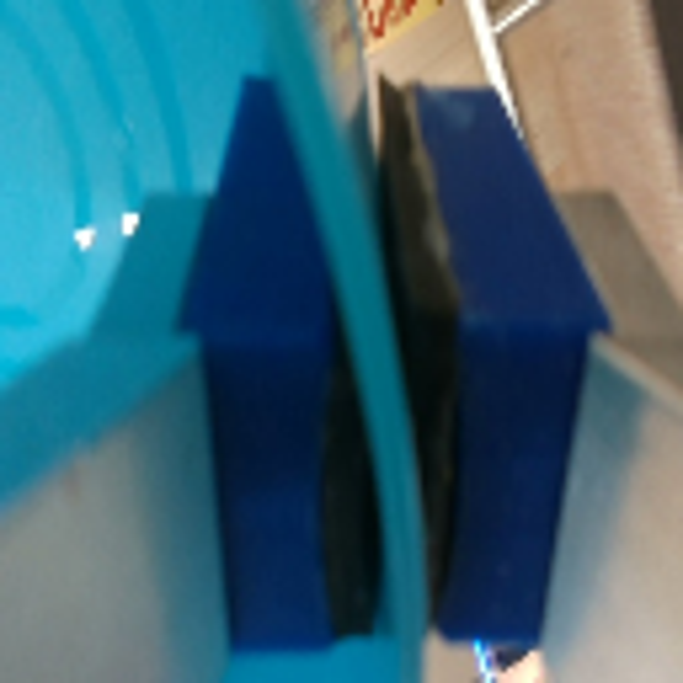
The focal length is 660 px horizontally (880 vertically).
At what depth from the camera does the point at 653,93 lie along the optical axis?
1.976 feet

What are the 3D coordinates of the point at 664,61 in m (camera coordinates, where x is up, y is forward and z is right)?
(0.188, 0.596, 0.288)

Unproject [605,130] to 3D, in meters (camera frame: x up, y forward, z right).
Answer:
(0.143, 0.605, 0.239)

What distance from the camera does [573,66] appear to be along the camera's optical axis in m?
0.586

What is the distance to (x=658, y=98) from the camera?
0.604 meters

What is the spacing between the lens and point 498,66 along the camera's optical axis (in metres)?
0.568

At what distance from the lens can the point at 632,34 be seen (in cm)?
58.6

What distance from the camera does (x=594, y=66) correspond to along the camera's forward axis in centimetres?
58.9

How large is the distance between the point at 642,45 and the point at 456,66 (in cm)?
17.0

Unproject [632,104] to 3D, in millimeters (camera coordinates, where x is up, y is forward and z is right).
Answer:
(160, 602, 262)

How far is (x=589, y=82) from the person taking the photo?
59.2 centimetres

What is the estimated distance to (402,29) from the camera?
1.810ft

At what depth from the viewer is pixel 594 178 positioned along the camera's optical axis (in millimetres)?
615

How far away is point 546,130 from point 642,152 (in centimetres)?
9.6

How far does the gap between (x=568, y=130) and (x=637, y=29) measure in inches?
3.37
